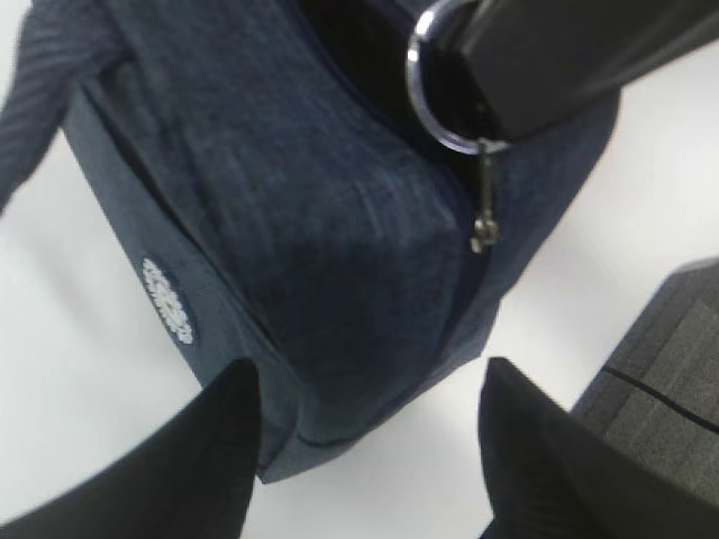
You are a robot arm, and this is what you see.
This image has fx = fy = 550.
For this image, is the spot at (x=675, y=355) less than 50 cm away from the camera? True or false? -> false
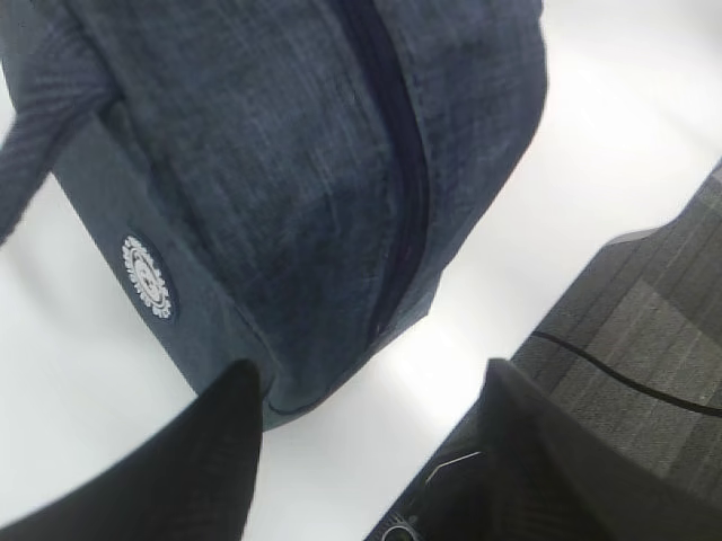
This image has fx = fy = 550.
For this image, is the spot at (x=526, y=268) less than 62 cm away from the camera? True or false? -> true
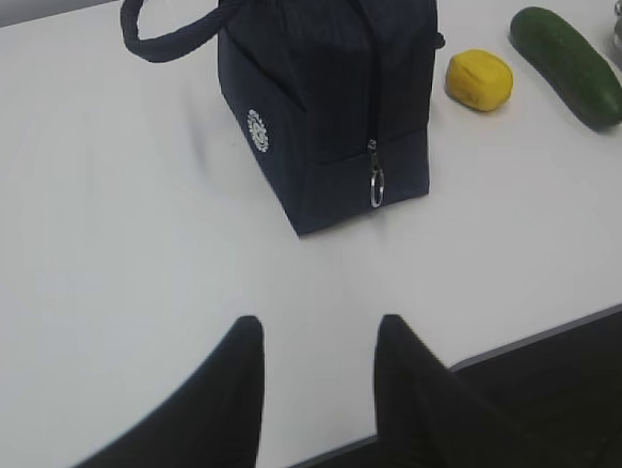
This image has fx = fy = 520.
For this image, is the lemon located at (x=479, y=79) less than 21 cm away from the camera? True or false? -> false
